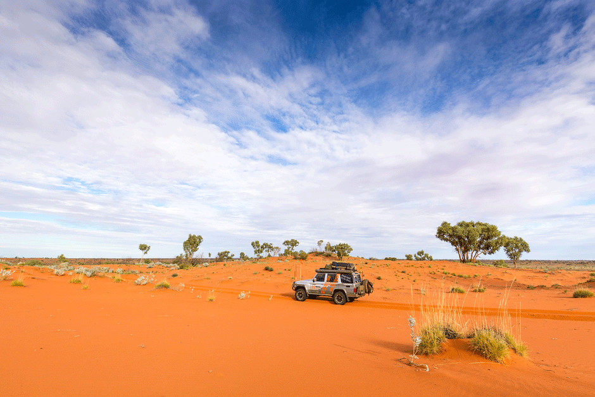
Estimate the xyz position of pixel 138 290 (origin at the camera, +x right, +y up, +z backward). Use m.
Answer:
(-9.78, -5.70, -17.58)

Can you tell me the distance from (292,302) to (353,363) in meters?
12.9

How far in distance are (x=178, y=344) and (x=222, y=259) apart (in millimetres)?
73213

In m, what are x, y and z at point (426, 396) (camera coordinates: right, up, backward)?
(1.96, -3.01, -4.33)

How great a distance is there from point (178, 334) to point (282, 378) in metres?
4.09

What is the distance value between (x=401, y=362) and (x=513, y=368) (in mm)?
2066

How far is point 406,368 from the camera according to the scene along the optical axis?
562 centimetres

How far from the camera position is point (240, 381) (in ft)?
15.9

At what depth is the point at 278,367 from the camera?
5.55 m

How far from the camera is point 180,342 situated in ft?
22.9

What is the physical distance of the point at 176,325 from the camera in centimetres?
891

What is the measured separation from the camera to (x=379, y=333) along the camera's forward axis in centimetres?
964

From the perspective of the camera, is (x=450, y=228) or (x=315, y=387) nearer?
(x=315, y=387)

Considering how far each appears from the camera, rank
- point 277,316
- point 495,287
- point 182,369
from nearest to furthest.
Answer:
point 182,369, point 277,316, point 495,287

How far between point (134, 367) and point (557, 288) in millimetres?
34945

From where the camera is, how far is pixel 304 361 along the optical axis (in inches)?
235

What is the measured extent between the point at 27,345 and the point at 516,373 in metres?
9.83

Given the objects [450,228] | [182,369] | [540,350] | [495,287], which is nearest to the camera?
[182,369]

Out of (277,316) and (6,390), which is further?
(277,316)

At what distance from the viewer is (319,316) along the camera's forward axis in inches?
520

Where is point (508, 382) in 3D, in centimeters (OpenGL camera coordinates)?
(361, -315, -487)

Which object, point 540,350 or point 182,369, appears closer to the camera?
point 182,369

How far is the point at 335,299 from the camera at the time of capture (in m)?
18.2
